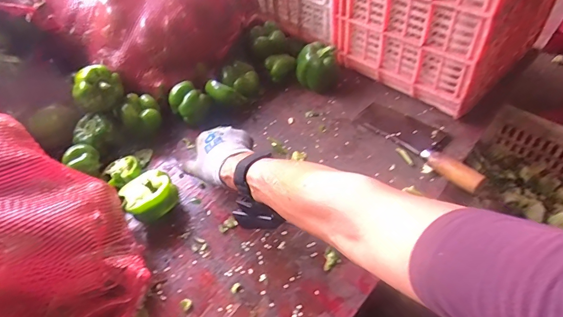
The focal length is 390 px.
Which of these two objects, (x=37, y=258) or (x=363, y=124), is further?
(x=363, y=124)

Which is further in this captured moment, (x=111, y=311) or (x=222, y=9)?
(x=222, y=9)

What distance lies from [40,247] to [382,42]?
640mm

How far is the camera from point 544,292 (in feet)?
0.801

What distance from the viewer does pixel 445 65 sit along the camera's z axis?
2.259 ft

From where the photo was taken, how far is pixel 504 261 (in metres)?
0.258

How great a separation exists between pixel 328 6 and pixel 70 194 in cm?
59.2

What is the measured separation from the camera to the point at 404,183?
0.653 meters

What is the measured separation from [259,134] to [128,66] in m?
0.288

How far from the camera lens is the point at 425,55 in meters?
0.699

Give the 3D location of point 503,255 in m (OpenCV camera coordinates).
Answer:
(0.142, 0.062, 0.259)

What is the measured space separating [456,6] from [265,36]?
1.204ft

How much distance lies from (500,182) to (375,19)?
1.437 ft

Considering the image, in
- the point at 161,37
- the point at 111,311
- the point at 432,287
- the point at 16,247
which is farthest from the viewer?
the point at 161,37

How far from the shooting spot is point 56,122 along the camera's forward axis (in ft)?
2.329

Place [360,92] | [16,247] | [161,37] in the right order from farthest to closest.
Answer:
[360,92]
[161,37]
[16,247]

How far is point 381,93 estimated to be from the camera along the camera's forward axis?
789 millimetres

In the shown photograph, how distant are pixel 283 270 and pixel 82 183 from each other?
308 mm

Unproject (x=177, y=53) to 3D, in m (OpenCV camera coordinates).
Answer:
(-0.205, -0.207, 0.747)

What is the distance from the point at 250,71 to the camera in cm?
80.1

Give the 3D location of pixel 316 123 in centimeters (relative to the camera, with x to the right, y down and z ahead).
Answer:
(6.8, -6.9, 75.9)

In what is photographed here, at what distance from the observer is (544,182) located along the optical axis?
0.838 m
